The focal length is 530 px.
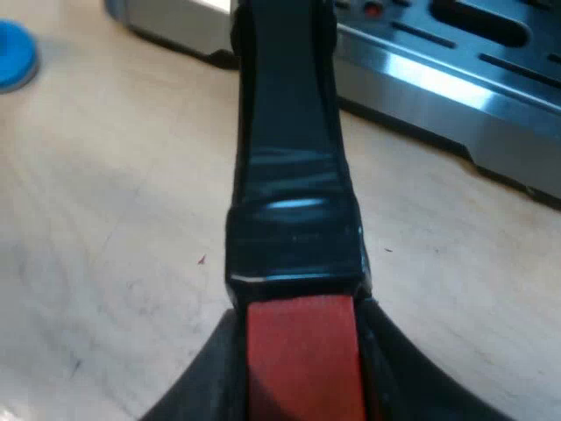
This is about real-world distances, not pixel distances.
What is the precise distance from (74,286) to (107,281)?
17 millimetres

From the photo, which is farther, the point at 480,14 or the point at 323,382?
the point at 480,14

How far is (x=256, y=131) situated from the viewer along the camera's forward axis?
0.345 feet

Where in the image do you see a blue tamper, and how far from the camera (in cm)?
(13, 54), 32.8 cm

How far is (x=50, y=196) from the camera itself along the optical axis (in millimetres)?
311

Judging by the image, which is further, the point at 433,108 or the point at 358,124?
the point at 358,124

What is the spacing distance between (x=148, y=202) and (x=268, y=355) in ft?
0.778

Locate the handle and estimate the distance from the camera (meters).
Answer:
(289, 158), 0.102 meters

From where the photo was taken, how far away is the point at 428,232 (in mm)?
307

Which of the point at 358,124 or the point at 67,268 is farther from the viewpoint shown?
the point at 358,124

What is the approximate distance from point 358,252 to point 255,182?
0.023m

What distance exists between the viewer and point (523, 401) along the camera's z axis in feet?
0.901

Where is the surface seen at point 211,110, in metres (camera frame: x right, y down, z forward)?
(-0.048, -0.068, 0.334)

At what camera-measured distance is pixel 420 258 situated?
302mm

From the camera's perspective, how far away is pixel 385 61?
28.6 cm

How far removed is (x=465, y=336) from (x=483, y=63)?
0.144 metres

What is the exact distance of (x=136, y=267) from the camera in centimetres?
29.6

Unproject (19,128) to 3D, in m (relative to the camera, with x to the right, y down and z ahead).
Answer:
(-0.163, -0.055, 0.327)

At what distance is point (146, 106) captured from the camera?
13.18 inches
